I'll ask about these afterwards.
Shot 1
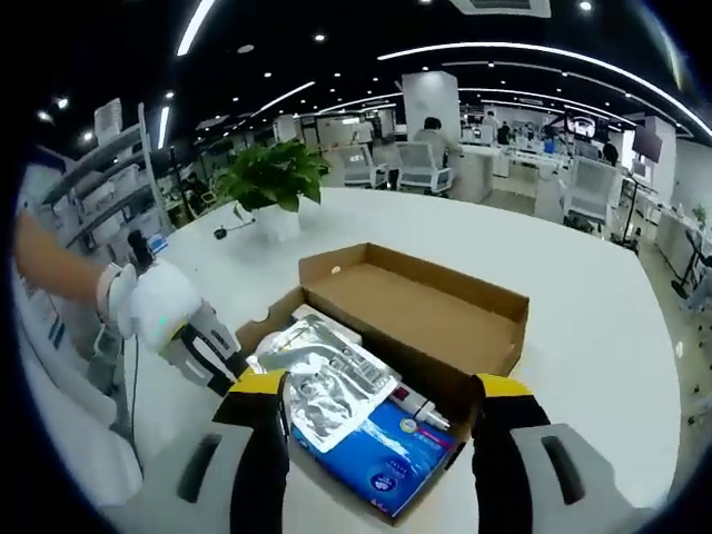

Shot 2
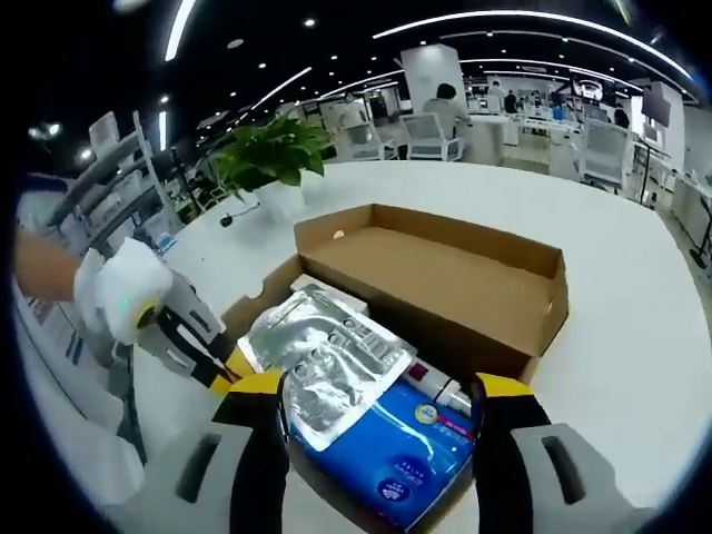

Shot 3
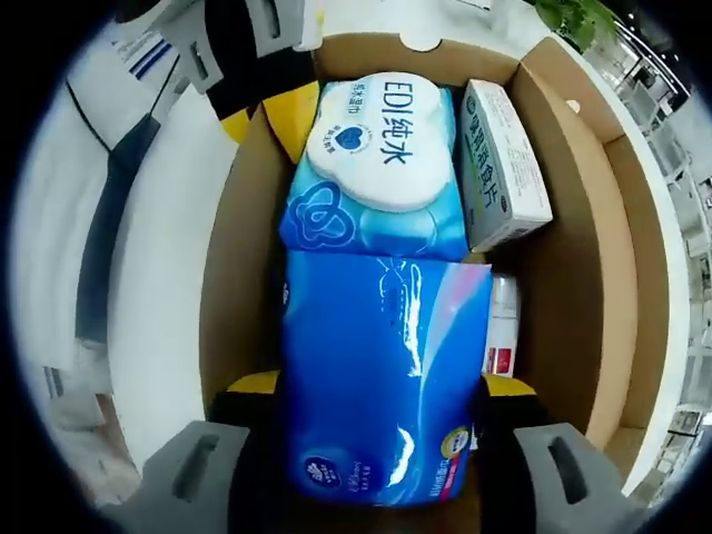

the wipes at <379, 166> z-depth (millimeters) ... 100
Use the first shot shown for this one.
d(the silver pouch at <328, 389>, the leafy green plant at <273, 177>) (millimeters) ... 568
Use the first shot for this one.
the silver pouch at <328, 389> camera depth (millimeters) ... 222
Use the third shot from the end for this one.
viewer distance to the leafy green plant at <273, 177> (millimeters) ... 571
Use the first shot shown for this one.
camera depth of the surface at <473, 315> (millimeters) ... 298
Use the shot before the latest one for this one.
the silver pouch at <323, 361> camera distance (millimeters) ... 194
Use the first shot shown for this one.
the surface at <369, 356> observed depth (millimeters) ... 254
